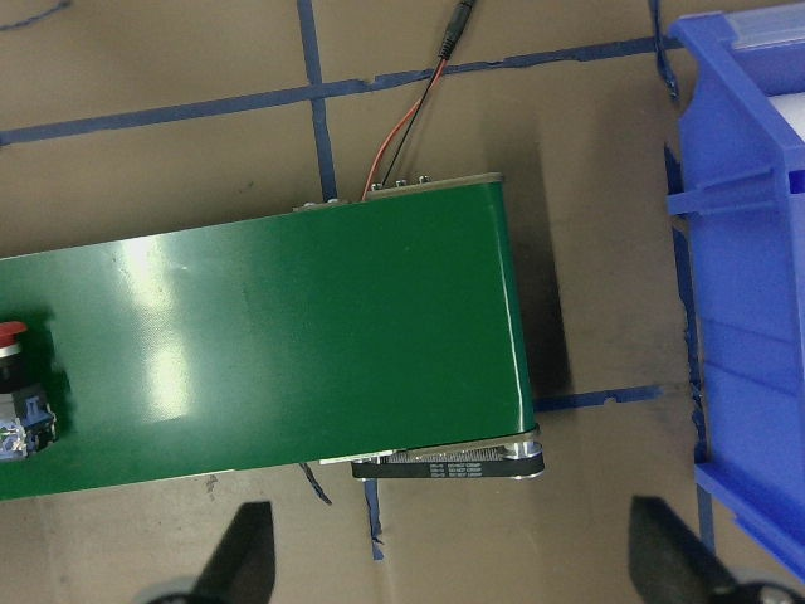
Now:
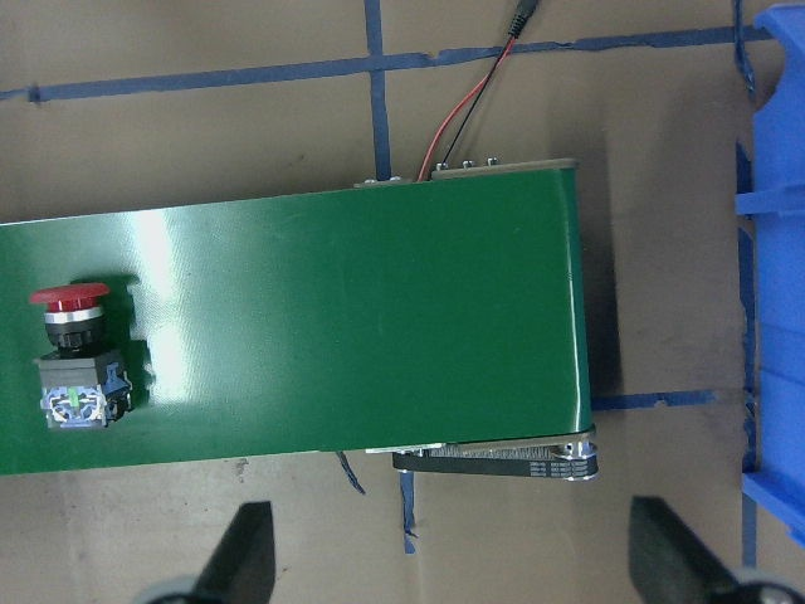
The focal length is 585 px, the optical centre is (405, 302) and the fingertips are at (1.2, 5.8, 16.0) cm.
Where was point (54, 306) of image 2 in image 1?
out of view
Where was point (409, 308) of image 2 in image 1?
[349, 324]
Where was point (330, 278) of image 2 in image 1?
[269, 299]
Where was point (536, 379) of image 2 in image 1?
[478, 384]
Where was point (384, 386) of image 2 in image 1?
[330, 399]
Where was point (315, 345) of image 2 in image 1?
[252, 363]
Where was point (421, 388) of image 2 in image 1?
[367, 398]
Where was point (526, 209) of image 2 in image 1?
[458, 223]
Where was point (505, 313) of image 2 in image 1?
[444, 323]
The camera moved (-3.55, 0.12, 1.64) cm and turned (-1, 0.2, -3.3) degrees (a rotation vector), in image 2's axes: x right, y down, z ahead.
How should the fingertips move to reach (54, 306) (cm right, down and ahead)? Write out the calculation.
Match in image 1: out of view, so can't triangulate
Depth ≈ 32.5 cm
Right of the camera = (x - centre x) · depth / focal length = (54 - 405) · 32.5 / 585 = -19.5 cm
Down from the camera = (y - centre y) · depth / focal length = (306 - 302) · 32.5 / 585 = 0.2 cm
From the fingertips = (right, down, depth) - fingertips = (-19.5, 0.2, 32.5) - (1.2, 5.8, 16.0) = (-20.7, -5.6, 16.5) cm
Between the fingers? no
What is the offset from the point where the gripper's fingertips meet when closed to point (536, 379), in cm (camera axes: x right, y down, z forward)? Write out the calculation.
Match in image 1: (478, 384)
Lens distortion: small
Corrected for the turn = (478, 384) rotated by (1, -0.2, 3.3) degrees = (471, 378)
Shift in x = 471 - 536 = -65 px
Pixels from centre = 471 - 405 = 66 px
Depth = (focal length · move right - pixels from centre · move ahead) / shift = (585 · (-3.55) - 66 · 1.64) / (-65) = (-2076.75 - 108.24) / (-65) = -2184.99 / (-65) = 33.6 cm
Right of the camera = (x - centre x) · depth / focal length = (536 - 405) · 33.6 / 585 = 7.5 cm
Down from the camera = (y - centre y) · depth / focal length = (379 - 302) · 33.6 / 585 = 4.4 cm
From the fingertips = (right, down, depth) - fingertips = (7.5, 4.4, 33.6) - (1.2, 5.8, 16.0) = (6.3, -1.4, 17.6) cm
Between the fingers? no
